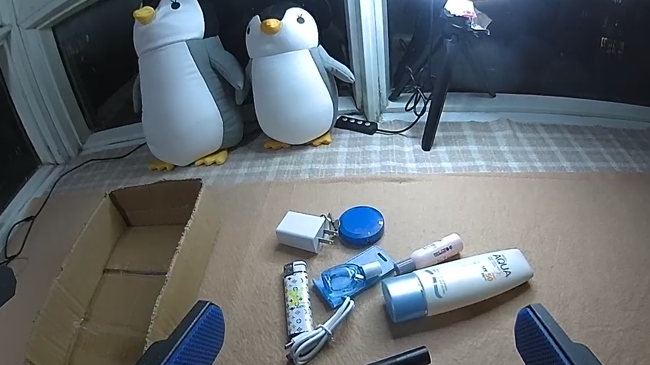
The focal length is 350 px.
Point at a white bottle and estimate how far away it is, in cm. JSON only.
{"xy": [455, 284], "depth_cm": 29.0}
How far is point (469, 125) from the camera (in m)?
0.541
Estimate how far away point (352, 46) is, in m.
0.496
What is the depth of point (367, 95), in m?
0.534
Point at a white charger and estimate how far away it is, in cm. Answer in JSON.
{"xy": [302, 231], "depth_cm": 35.5}
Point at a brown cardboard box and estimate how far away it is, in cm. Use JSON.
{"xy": [128, 281], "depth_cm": 33.2}
